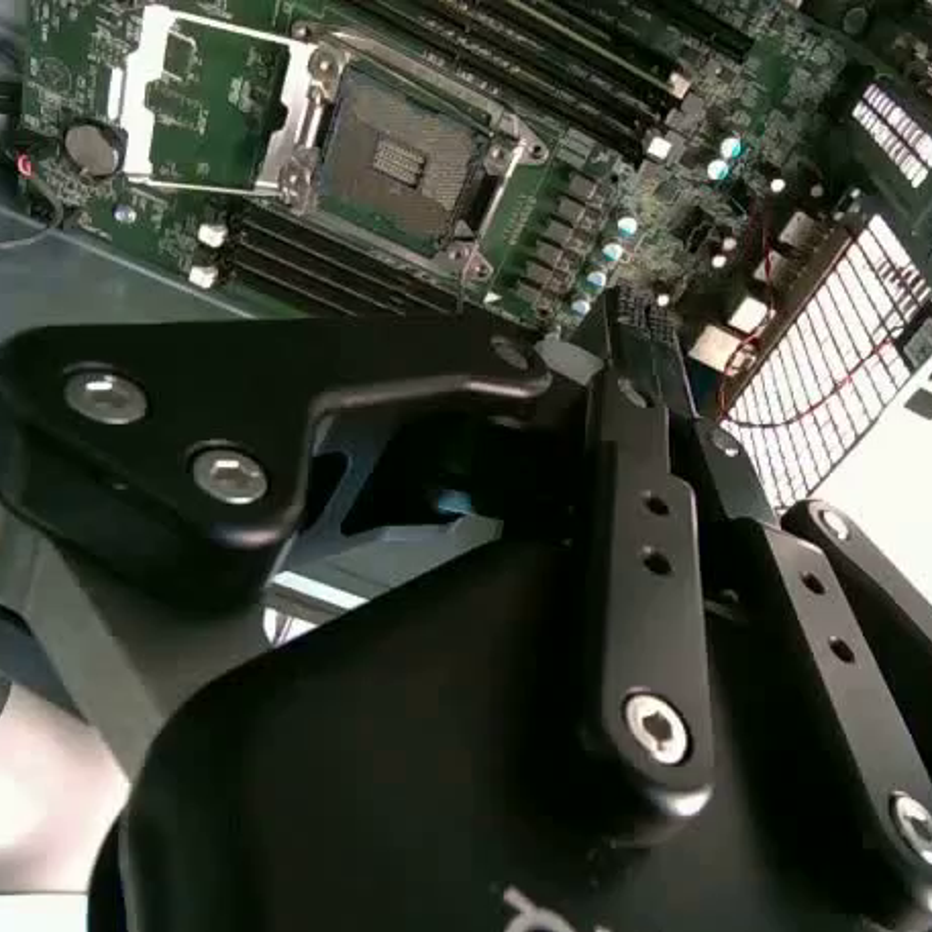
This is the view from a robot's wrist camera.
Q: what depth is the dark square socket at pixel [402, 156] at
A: I'd say 31.9 cm.
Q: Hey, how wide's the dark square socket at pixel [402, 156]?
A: 8.3 cm
